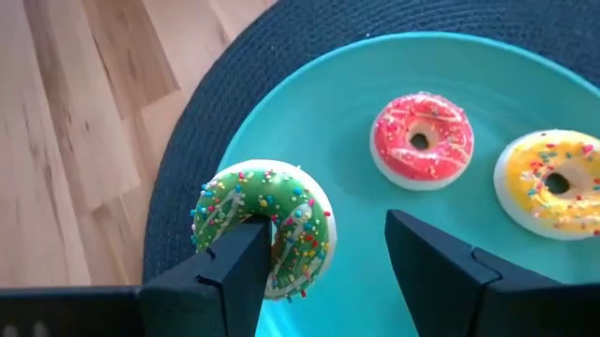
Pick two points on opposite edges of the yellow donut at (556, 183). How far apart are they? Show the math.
Actual size ≈ 5.0 cm
Opposite edges: (547, 130), (547, 236)
Size in the image = 236 − 130 = 106 px
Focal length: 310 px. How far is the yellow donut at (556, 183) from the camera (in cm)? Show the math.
Depth = focal length × actual size ÷ size in the image = 310 × 5.0 ÷ 106 = 14.6 cm
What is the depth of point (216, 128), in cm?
18.8
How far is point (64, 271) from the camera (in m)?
0.175
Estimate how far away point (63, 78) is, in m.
0.220
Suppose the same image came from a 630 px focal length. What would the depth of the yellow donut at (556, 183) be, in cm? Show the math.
Depth = focal length × actual size ÷ size in the image = 630 × 5.0 ÷ 106 = 29.7 cm
